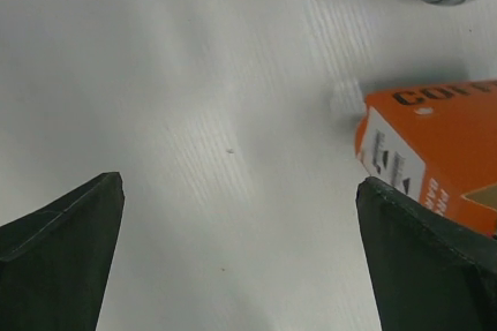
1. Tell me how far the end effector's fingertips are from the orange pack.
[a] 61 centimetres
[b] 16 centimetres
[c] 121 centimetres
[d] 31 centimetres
[b] 16 centimetres
